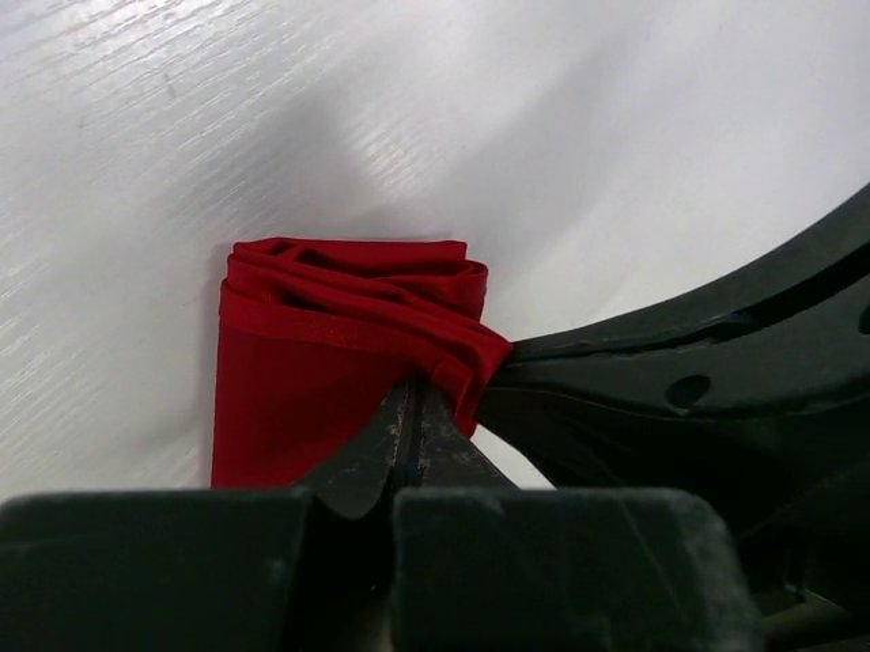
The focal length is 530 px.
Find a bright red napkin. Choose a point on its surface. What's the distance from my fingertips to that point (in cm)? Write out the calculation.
Where the fingertips would meet: at (417, 391), depth ~ 14.9 cm
Bright red napkin: at (328, 319), depth ~ 13.9 cm
Ahead = object depth - fingertip depth = 13.9 - 14.9 = -1.0 cm
Right of the fingertips ~ -2.3 cm
Down from the fingertips ~ -2.0 cm
Distance = sqrt(ahead**2 + right**2 + down**2) = sqrt((-1.0)**2 + (-2.3)**2 + (-2.0)**2) = 3.2 cm
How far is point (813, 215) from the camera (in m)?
0.360
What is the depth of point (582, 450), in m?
0.131
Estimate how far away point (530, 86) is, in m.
0.184
